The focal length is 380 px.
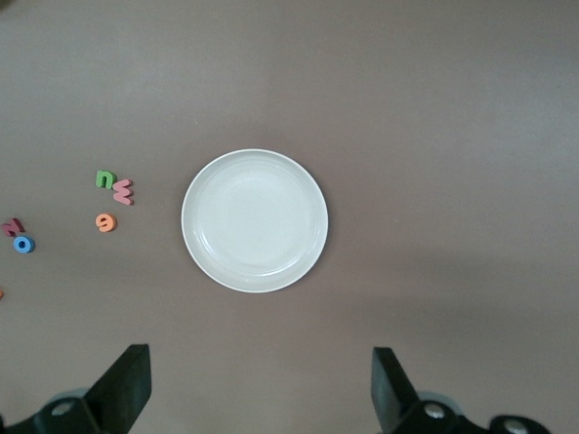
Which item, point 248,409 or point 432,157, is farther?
point 248,409

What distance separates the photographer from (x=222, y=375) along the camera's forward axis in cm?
58.4

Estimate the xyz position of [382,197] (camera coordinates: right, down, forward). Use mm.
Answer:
(128, -27, 524)

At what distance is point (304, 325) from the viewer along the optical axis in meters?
0.56

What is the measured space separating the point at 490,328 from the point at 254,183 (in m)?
0.40

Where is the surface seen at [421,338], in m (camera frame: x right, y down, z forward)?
(0.195, 0.181, 0.557)

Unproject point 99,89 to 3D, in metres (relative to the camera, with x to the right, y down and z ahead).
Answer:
(-0.261, -0.175, 0.514)

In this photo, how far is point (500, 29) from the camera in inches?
18.88

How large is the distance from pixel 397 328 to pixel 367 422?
0.17 m

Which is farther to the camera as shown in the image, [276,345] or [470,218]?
[276,345]

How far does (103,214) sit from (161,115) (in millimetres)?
166

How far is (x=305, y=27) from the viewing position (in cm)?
48.9

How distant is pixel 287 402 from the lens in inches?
23.08

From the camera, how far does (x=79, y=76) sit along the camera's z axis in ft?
1.68

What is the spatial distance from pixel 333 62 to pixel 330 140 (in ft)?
0.33

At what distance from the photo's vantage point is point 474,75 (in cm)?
49.1

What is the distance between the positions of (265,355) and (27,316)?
374 mm

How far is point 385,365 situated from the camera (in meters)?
0.13

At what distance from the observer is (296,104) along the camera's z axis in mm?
507

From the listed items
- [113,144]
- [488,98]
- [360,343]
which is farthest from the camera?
[360,343]

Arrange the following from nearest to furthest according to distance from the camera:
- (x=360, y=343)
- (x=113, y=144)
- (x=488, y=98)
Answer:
(x=488, y=98)
(x=113, y=144)
(x=360, y=343)

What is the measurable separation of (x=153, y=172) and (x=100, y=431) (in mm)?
462

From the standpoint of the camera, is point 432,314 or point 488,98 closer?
point 488,98
